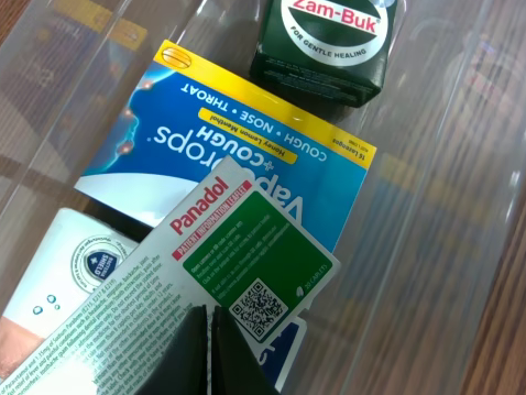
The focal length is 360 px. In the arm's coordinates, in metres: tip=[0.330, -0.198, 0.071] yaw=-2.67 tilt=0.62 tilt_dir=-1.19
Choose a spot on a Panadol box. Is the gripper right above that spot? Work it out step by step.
Panadol box: at (239, 247)
Spot straight below the gripper: (200, 293)
Offset right in the picture ≈ 0.010 m
Offset up in the picture ≈ 0.021 m
Picture right, in the arm's axes = (cos(yaw), sin(yaw)) = (cos(-2.67), sin(-2.67)) = (-0.891, -0.454)
Picture up, in the arm's axes = (-sin(yaw), cos(yaw)) = (0.454, -0.891)
Move = offset right × picture right + offset up × picture up = 0.010 × (-0.891, -0.454) + 0.021 × (0.454, -0.891) = (0.001, -0.023) m
Target = tip + move = (0.330, -0.198) + (0.001, -0.023) = (0.331, -0.221) m
Distance to move = √(0.001² + (-0.023)²) = 0.023 m
Lined up (within 0.02 m)? 0.023 ≥ 0.02, so no
